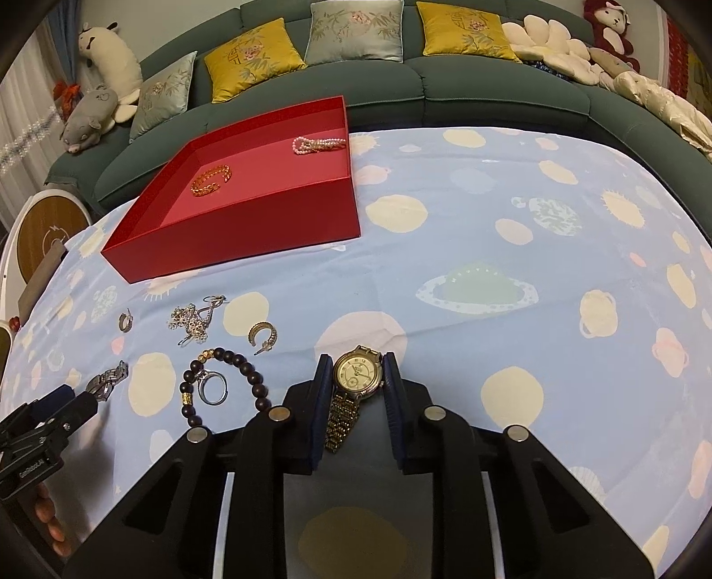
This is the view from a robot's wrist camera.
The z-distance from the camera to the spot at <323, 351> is 0.146m.
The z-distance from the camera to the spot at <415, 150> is 0.267m.
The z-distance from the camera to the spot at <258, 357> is 0.149m.
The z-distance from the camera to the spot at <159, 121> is 0.878m.
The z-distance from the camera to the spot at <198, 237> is 0.177m.
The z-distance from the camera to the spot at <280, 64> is 0.823m.
